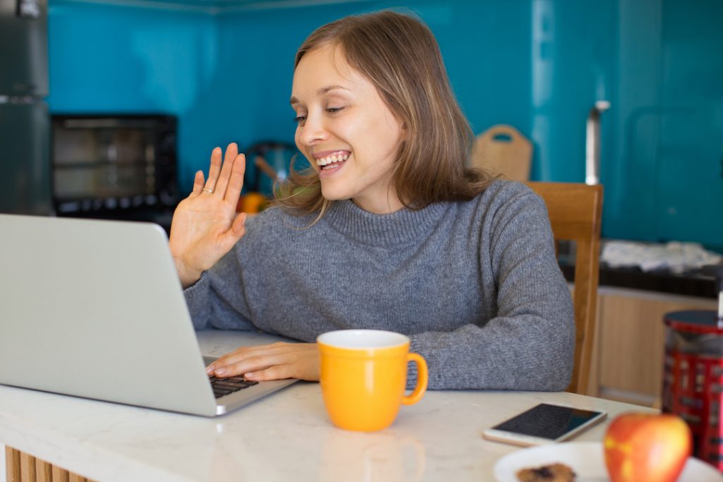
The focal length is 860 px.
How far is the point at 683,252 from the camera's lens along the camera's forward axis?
2531 millimetres

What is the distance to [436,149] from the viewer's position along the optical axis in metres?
1.38

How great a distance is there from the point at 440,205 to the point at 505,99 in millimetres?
1860

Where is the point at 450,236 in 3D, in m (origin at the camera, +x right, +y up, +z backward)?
(0.14, 0.01, -1.37)

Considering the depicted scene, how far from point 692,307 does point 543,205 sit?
1.13m

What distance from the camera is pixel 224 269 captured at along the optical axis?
1.48 metres

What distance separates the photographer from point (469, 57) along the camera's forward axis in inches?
128

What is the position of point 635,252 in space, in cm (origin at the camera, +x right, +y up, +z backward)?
(80, -3, -251)

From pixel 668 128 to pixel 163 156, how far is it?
2.13m

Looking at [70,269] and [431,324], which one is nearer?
[70,269]

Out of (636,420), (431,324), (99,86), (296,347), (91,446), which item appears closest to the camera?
(636,420)

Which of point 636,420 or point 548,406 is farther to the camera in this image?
point 548,406

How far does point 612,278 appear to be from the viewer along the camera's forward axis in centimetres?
241

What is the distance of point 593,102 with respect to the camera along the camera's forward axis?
2930 millimetres

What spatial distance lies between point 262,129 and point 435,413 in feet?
10.7

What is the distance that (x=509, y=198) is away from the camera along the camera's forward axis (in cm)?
134

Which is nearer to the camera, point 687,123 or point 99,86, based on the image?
point 687,123

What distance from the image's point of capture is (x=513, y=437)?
0.83 meters

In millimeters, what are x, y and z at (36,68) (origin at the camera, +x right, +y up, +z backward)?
(-1137, 602, -3010)

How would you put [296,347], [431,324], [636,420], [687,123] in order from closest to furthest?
[636,420] → [296,347] → [431,324] → [687,123]

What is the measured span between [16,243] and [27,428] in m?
0.19

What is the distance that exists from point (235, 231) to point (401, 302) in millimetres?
288

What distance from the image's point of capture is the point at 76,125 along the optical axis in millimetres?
3441
